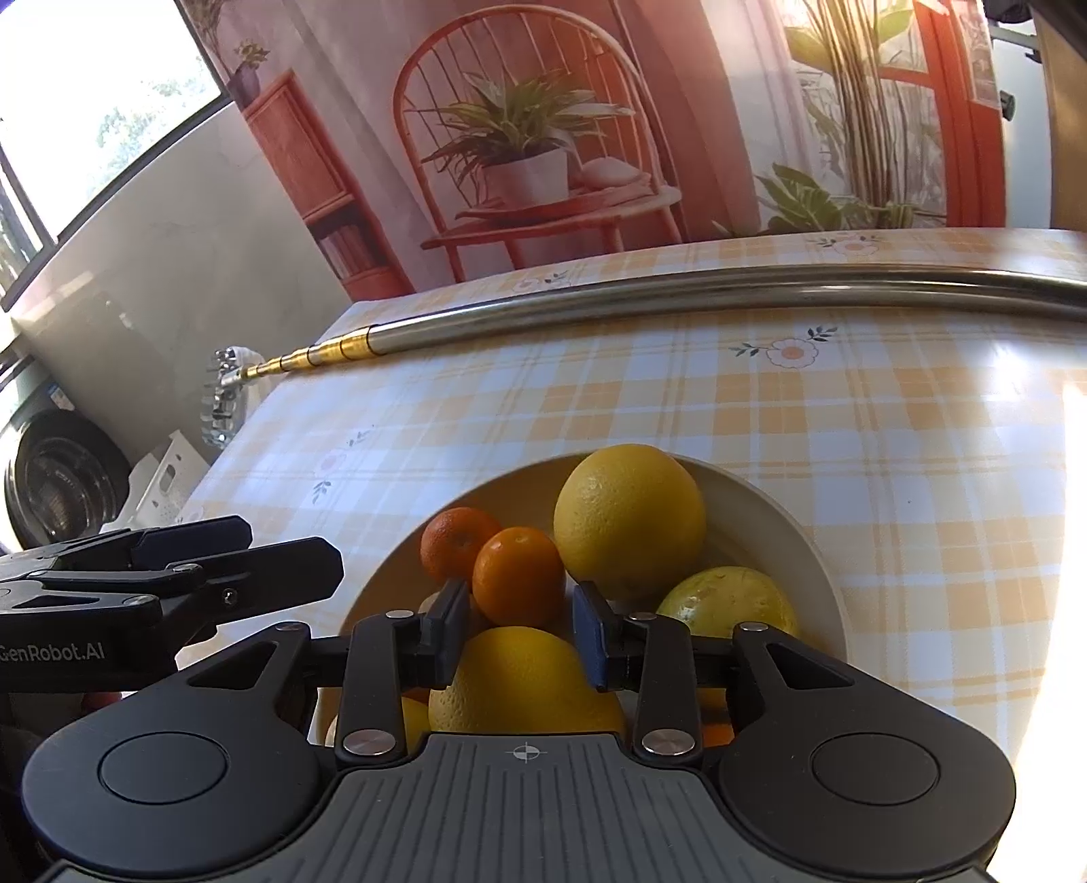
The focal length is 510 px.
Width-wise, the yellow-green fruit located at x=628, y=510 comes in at 5.3 centimeters.
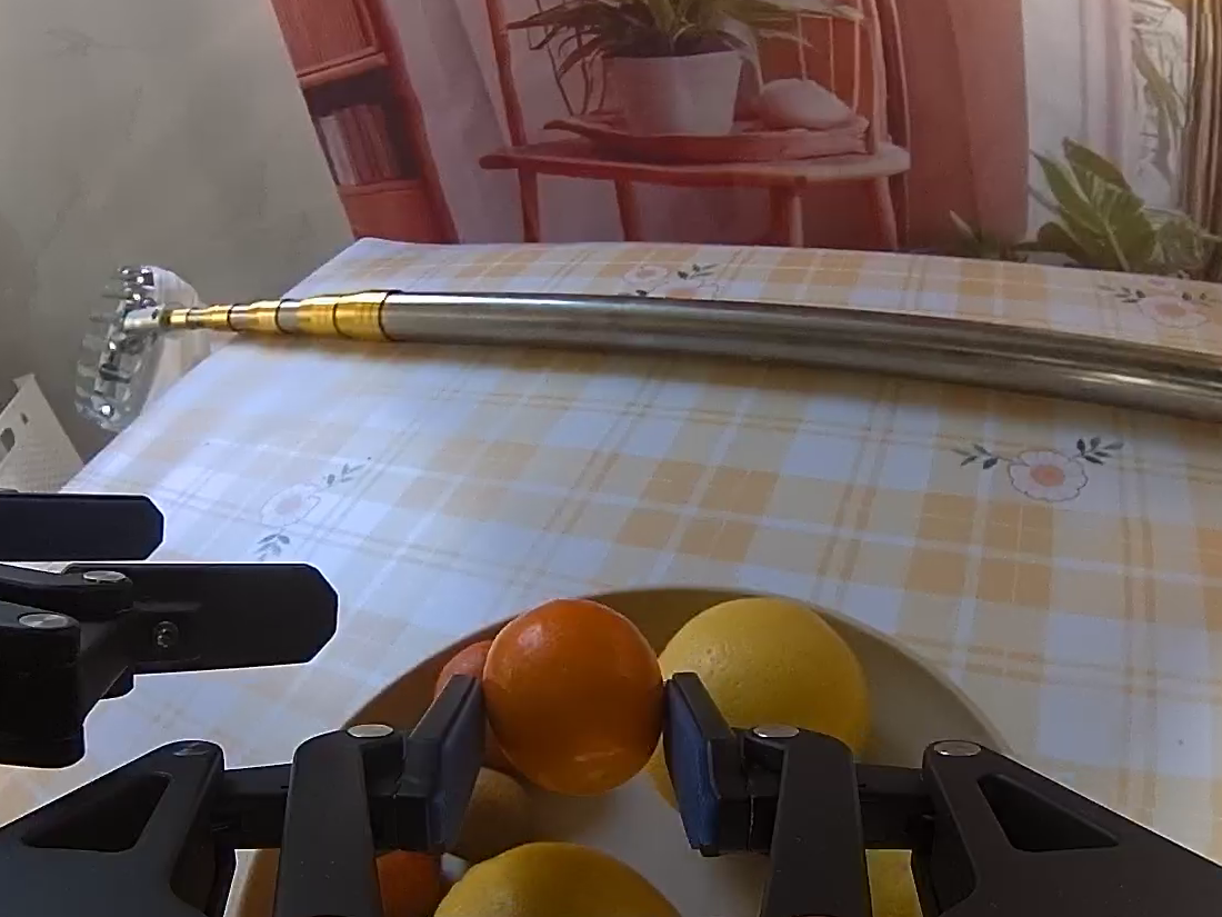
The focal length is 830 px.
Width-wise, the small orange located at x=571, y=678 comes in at 3.0 centimeters.
